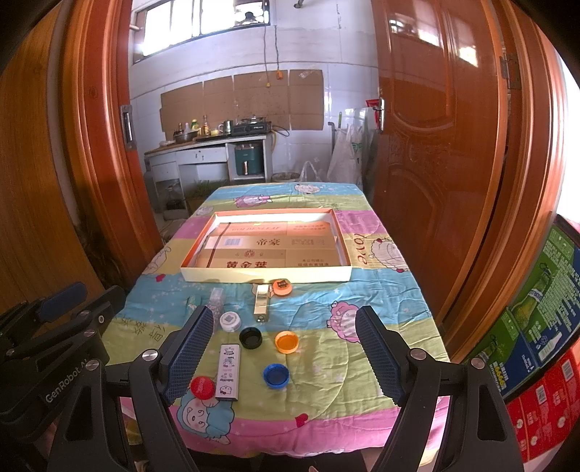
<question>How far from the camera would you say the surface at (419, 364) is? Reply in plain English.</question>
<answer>The camera is separated from the surface at (419, 364) by 6.4 cm.</answer>
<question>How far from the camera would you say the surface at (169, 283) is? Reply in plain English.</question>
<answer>The camera is separated from the surface at (169, 283) by 38.1 cm.</answer>
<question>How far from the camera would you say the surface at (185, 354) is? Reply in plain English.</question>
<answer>The camera is separated from the surface at (185, 354) by 8.0 cm.</answer>
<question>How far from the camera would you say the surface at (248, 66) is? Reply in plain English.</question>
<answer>The camera is separated from the surface at (248, 66) by 168.7 cm.</answer>
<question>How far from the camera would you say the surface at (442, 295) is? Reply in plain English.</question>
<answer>The camera is separated from the surface at (442, 295) by 59.8 cm.</answer>
